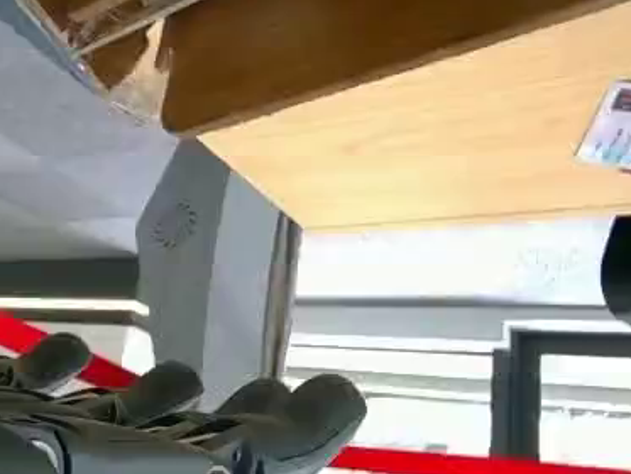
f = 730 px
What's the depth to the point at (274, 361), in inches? 63.1 inches
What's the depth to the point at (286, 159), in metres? 0.519 metres
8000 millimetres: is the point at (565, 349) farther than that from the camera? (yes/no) No
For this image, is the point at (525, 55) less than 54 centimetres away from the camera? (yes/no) Yes
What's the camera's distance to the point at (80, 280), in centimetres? 359.4 centimetres
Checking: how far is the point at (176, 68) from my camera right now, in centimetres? 19.8 centimetres
